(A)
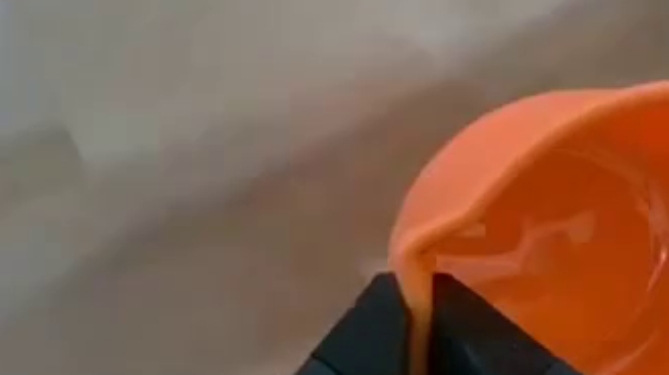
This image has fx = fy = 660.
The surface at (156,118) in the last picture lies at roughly 0.136 meters from the camera.
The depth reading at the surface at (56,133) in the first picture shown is 0.131 meters.
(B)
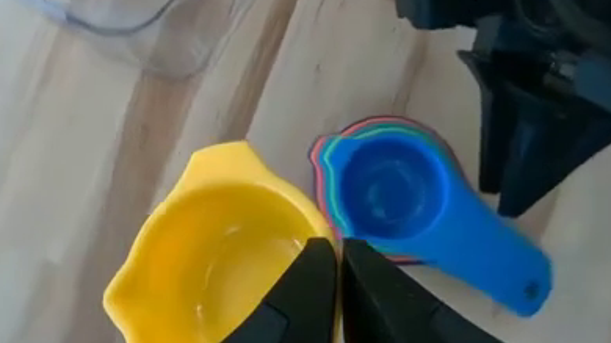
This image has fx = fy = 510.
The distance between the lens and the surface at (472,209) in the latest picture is 0.269 meters.
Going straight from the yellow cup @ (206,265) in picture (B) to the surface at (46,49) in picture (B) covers 0.311 meters.
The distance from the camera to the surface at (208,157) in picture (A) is 0.141 meters.
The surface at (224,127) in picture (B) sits 0.354 meters from the camera.
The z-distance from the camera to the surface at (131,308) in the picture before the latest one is 0.144 meters.
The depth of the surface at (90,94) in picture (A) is 0.132 meters.
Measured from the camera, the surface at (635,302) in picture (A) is 0.136 meters away.
